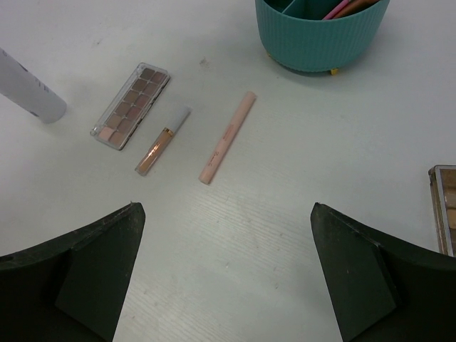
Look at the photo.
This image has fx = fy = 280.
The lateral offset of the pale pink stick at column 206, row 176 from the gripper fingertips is 23 millimeters to the left.
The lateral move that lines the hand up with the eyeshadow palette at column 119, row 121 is 147 millimeters to the left.
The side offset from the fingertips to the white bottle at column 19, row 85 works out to 257 millimeters to the left.
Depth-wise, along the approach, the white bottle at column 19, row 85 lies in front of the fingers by 221 millimeters.
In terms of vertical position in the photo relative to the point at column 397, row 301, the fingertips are further up.
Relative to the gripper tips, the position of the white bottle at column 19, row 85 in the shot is higher.
